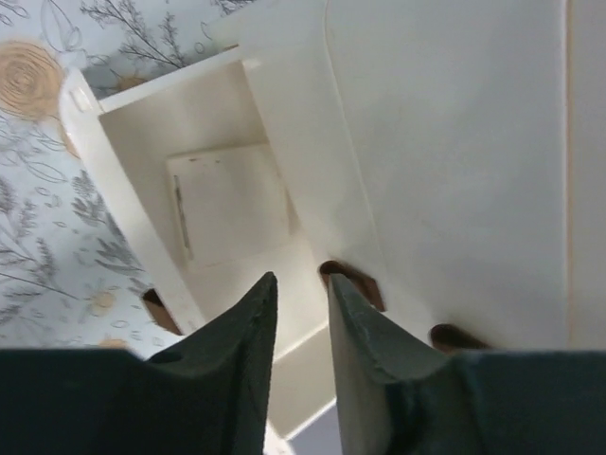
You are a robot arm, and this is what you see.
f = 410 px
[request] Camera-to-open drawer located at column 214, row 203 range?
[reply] 11.1 inches.
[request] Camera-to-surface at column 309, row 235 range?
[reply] 9.1 inches.
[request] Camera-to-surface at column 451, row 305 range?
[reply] 5.9 inches.
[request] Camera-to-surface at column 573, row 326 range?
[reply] 4.4 inches.
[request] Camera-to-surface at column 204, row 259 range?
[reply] 11.4 inches.
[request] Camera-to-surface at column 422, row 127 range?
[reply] 4.9 inches.
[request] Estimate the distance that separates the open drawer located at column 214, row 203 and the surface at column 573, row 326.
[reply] 8.8 inches.
